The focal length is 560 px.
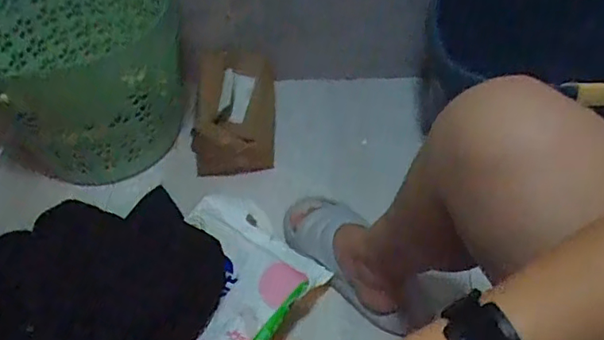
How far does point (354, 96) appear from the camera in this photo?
3.867ft

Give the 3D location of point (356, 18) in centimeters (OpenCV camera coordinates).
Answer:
(11.8, -32.9, 120.7)

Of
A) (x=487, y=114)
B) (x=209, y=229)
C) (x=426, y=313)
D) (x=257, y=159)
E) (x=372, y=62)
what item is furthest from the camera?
(x=372, y=62)

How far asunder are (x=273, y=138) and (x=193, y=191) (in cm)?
19.2

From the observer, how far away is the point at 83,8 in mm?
1112

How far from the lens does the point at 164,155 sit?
1.072 metres

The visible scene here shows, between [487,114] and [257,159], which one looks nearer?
[487,114]

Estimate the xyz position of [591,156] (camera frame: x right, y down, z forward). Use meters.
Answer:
(0.205, -0.010, 0.392)

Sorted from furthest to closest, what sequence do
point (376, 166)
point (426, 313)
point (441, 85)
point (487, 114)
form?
point (441, 85) > point (376, 166) > point (426, 313) > point (487, 114)

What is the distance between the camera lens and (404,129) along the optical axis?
117.9 cm

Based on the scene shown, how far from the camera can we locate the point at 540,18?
958 millimetres

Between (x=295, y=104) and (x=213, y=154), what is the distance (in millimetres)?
256

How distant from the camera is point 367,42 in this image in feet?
4.341

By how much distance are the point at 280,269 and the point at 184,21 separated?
52.9cm

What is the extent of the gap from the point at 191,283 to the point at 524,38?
2.411ft

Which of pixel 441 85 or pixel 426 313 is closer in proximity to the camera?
pixel 426 313

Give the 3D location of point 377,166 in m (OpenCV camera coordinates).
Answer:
(0.153, -0.007, 1.130)

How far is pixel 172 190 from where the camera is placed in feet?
3.556

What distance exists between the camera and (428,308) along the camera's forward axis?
76.7cm

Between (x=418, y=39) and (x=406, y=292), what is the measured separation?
0.631 metres

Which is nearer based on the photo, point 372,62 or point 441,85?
point 441,85

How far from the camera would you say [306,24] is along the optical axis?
4.171 ft

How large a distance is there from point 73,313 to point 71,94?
33.5 centimetres
